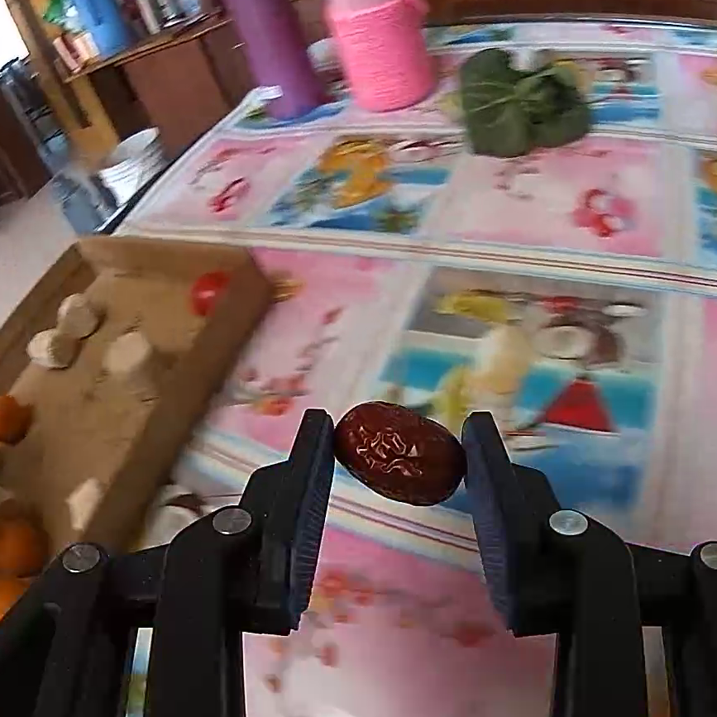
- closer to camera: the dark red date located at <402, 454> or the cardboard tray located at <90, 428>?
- The dark red date
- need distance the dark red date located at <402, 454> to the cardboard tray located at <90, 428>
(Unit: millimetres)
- 234 mm
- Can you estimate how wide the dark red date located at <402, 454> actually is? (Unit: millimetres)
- 21 mm
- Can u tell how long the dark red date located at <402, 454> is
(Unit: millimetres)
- 32 mm
